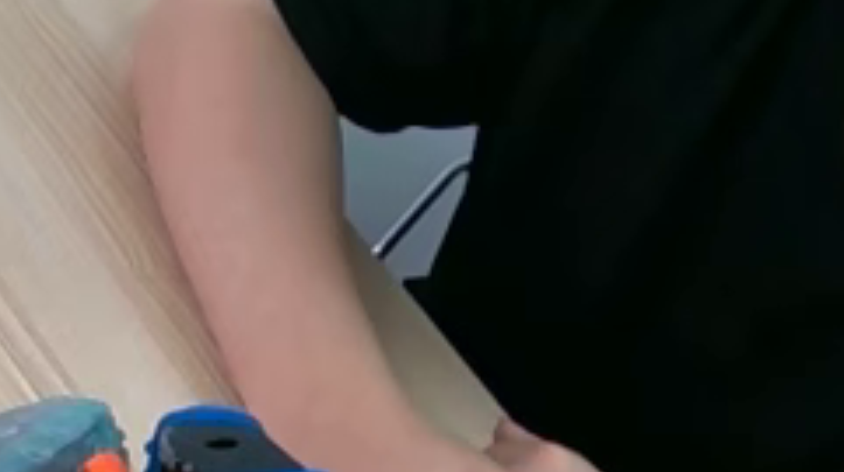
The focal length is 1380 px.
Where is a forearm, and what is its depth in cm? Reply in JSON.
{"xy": [232, 110], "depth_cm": 60.2}
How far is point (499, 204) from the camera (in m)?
0.66
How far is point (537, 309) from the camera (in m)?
0.65
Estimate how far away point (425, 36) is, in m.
0.61
